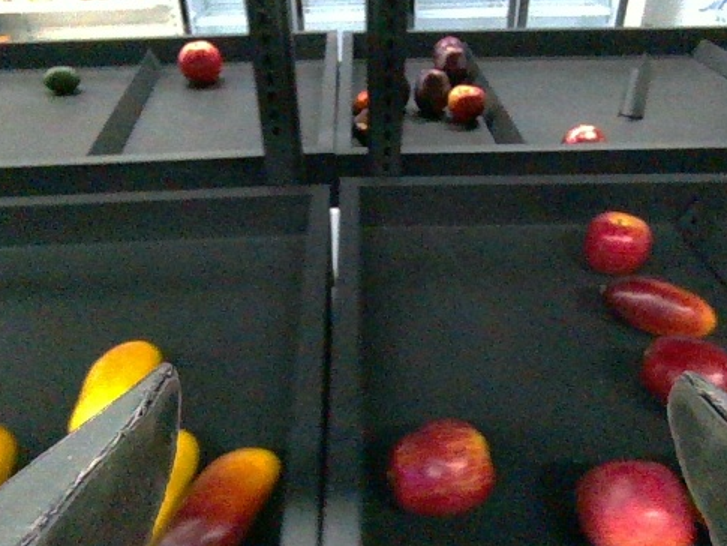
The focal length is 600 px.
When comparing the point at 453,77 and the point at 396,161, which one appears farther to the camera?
the point at 453,77

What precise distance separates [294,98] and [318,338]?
37.0cm

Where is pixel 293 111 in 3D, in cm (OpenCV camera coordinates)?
(-9.7, -22.3, 82.1)

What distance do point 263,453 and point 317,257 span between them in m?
0.262

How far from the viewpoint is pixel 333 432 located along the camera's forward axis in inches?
19.25

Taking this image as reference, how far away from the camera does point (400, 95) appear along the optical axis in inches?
31.78

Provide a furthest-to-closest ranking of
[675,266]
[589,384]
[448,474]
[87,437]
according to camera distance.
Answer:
1. [675,266]
2. [589,384]
3. [448,474]
4. [87,437]

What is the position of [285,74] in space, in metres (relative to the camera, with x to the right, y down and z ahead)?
(-0.103, -0.264, 0.787)

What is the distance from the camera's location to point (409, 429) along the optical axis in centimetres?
58.7

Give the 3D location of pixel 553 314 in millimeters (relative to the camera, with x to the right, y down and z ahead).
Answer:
(234, 50, 730)

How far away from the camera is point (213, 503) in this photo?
0.472 m

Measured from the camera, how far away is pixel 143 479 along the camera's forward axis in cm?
8.7

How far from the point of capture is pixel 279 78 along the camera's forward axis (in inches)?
31.16

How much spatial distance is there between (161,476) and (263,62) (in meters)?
0.758

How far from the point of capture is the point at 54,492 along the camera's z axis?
0.071m

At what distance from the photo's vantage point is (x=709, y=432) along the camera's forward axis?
8.9cm

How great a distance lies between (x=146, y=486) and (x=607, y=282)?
0.772 metres

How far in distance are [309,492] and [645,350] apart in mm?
430

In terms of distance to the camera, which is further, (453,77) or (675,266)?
(453,77)

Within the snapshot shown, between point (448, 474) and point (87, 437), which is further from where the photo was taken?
point (448, 474)

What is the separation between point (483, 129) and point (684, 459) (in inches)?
43.27

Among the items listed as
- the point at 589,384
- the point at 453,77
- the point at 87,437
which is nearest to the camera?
the point at 87,437

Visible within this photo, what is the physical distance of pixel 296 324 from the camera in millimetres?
726
